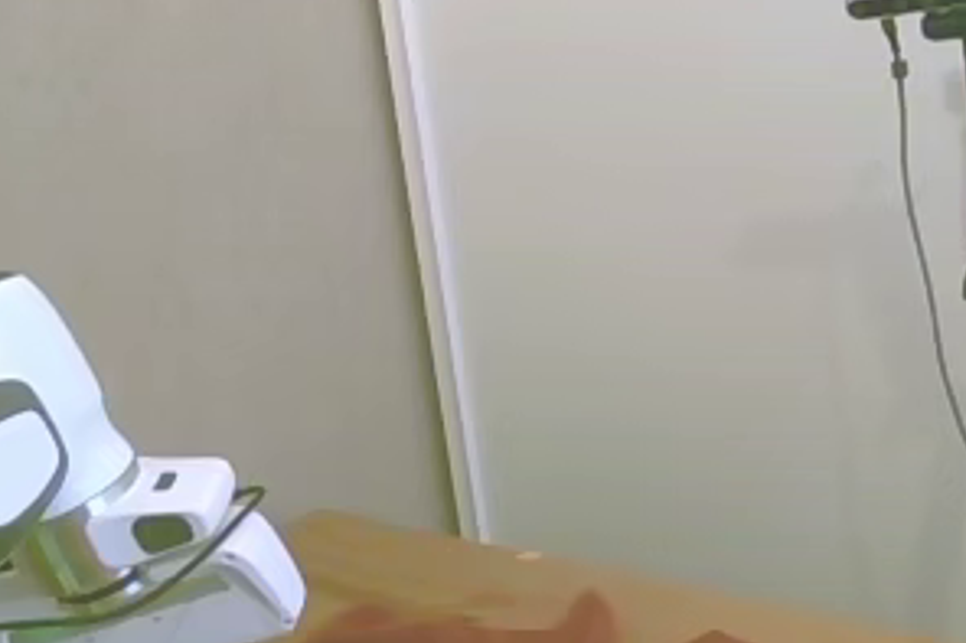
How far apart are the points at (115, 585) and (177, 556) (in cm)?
4.2
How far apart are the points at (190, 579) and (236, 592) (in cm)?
2.7
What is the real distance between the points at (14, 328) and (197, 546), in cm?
15.5
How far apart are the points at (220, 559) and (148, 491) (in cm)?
5.6
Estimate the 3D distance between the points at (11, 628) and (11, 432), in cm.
17.8
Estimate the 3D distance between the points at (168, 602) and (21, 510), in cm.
13.6
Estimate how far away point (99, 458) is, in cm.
71.9
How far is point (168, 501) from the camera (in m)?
0.727
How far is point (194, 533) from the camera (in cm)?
71.8
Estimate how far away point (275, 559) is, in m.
0.756
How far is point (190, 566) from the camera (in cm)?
73.7
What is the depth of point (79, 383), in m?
0.711
